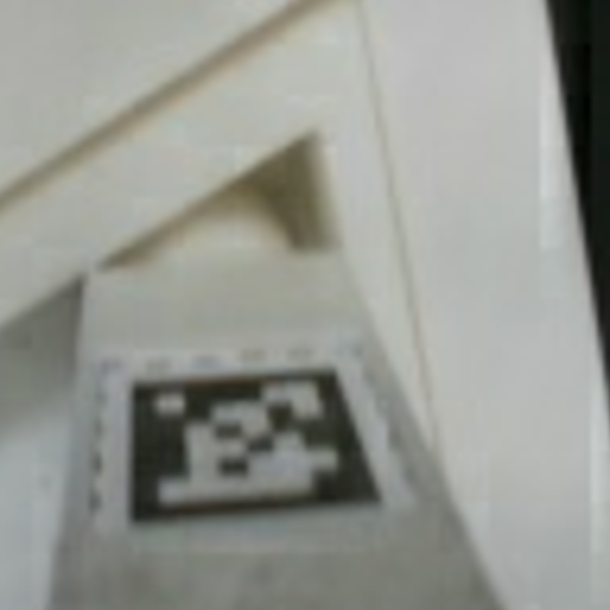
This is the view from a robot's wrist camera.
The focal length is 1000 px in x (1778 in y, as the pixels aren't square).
Pixel [187, 244] closer than 5 centimeters to the lens?
Answer:
No.
the depth at pixel [409, 28]?
Answer:
About 11.8 centimeters from the camera.
How far from the camera would you say pixel [555, 187] is?
Answer:
Roughly 12.3 centimeters from the viewpoint.
